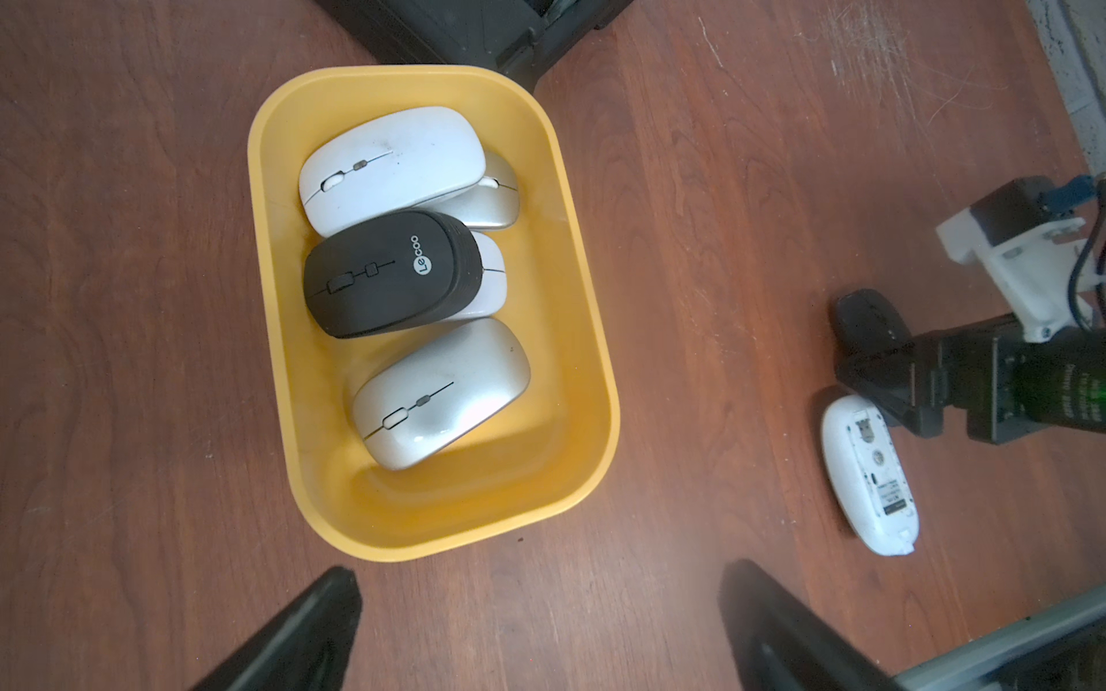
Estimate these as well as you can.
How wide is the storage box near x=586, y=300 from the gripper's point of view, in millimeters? 165 millimeters
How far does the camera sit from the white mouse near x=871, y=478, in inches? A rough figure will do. 11 inches
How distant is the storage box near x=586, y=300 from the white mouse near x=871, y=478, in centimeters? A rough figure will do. 26 centimeters
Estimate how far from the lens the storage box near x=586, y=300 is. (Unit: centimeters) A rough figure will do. 22 centimeters
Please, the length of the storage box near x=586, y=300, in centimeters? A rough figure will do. 25 centimeters
